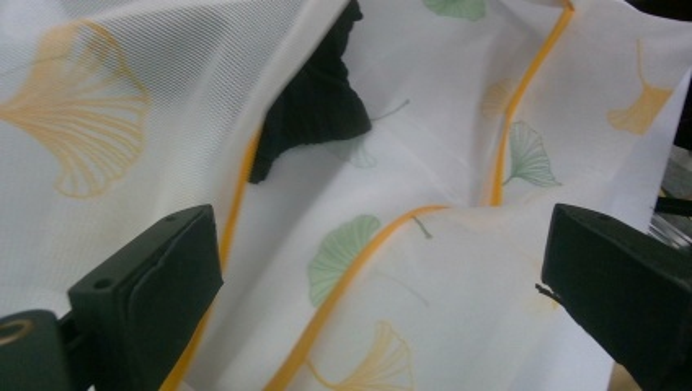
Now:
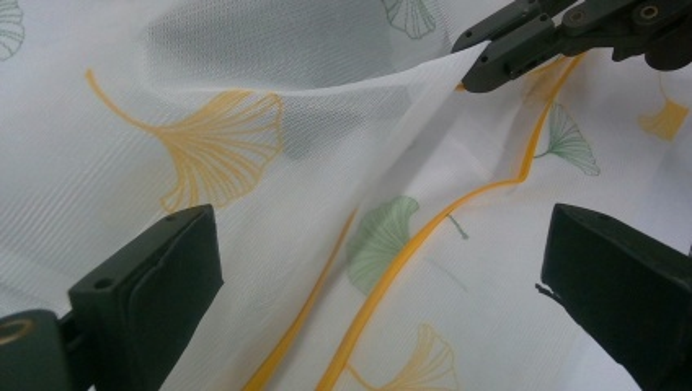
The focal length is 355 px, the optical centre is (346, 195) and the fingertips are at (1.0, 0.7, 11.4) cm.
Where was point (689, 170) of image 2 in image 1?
[658, 164]
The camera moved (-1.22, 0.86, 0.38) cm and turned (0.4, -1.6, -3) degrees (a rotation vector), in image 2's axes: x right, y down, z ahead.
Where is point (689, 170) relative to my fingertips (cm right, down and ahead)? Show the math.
In image 1: (658, 164)
Lens distortion: small
With the camera's turn undone = (658, 164) rotated by (-0.4, 1.6, 3) degrees = (677, 183)
Parallax in y = 183 − 170 = 13 px
Pixels from centre = 183 − 195 = -12 px
Depth = (focal length × move down − pixels from centre × move ahead) / parallax = (355 × 0.86 − (-12) × 0.38) / 13 = (305.3 − (-4.56)) / 13 = 309.86 / 13 = 23.8 cm
Right of the camera ≈ 23.2 cm
Down from the camera ≈ -1.7 cm
Offset = (right, down, depth) − fingertips = (23.2, -1.7, 23.8) − (1.0, 0.7, 11.4) = (22.2, -2.4, 12.4) cm
Would the fingertips close on that exact spot? no
